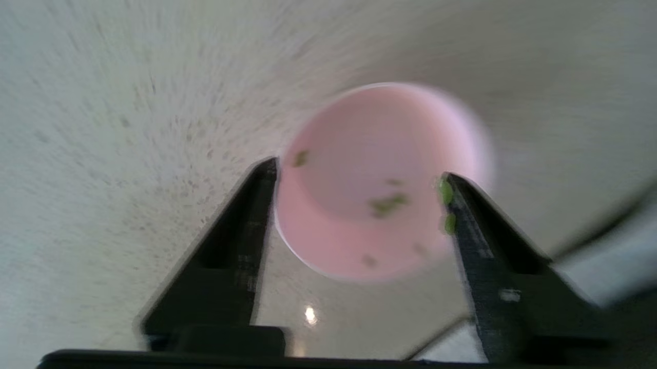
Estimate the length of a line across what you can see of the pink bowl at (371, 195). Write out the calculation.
Physical span: about 13.9 cm
Edges: (323, 274), (437, 89)
Span in the image = sqrt((437 - 323)^2 + (274 - 89)^2) = 217 px
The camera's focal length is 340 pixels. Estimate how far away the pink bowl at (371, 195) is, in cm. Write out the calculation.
Depth = focal length * physical span / span in the image = 340 * 13.9 / 217 = 21.8 cm
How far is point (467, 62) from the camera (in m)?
0.213
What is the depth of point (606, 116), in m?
0.255
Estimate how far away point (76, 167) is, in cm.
19.7
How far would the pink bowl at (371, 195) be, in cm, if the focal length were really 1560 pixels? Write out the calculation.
Depth = focal length * physical span / span in the image = 1560 * 13.9 / 217 = 99.9 cm
